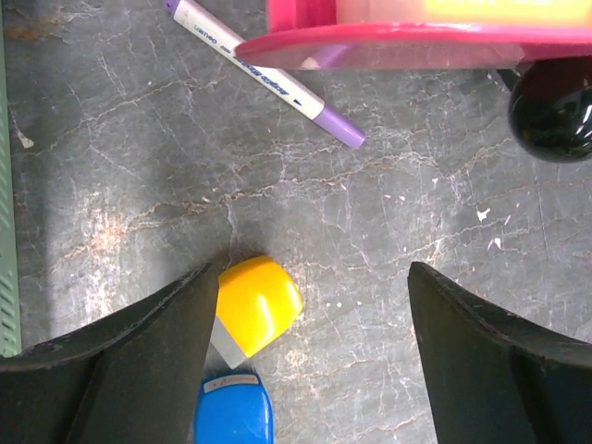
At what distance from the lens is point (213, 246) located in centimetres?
22.1

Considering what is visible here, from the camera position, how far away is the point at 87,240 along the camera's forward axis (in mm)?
204

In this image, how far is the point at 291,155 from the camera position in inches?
8.94

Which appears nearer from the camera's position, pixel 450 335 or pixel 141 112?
pixel 450 335

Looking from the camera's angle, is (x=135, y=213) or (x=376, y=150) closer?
(x=135, y=213)

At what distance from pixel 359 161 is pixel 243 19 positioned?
9.9 centimetres

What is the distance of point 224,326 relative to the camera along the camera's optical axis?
0.21 meters

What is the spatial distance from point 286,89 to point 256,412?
0.17m

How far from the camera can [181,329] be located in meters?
0.11

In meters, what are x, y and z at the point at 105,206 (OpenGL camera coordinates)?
(-0.095, 0.008, -0.205)

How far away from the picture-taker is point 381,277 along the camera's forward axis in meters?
0.25

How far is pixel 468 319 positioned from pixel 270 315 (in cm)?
13.5

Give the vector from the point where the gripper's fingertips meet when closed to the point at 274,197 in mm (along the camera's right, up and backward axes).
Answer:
(-18, 33, -78)

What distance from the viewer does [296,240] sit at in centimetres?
23.4

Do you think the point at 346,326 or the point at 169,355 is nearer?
the point at 169,355

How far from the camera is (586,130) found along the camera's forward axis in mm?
135

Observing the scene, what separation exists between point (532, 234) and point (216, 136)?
0.761ft

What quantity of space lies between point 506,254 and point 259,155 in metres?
0.19

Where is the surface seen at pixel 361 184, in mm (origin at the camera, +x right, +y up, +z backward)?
(40, 23, -241)

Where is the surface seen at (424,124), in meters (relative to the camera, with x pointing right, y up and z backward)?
(0.081, 0.061, -0.247)

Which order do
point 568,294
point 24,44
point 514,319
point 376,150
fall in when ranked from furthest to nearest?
1. point 568,294
2. point 376,150
3. point 24,44
4. point 514,319

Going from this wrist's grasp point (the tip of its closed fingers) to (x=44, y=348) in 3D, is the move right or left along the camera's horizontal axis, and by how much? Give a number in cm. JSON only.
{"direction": "left", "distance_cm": 5.4}

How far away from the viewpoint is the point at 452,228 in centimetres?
26.3

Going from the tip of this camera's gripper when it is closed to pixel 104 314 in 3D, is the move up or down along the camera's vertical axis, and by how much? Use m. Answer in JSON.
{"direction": "down", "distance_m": 0.028}

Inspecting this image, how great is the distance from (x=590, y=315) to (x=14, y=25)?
1.381 ft

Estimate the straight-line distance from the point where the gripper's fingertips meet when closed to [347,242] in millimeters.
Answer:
97

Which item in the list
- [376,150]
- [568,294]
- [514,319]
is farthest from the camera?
[568,294]
